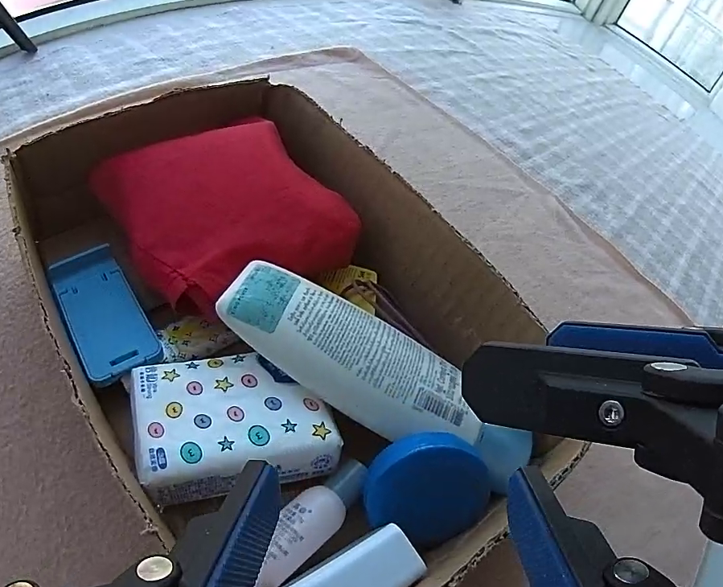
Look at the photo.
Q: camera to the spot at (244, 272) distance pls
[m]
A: It's roughly 0.192 m from the lens.
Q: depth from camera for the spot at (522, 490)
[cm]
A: Depth: 9.9 cm.
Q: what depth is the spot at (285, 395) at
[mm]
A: I'd say 179 mm.
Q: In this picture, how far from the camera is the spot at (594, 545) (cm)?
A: The depth is 7.6 cm.
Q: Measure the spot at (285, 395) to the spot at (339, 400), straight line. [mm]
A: My estimate is 21 mm.
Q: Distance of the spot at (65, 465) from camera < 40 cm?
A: Yep
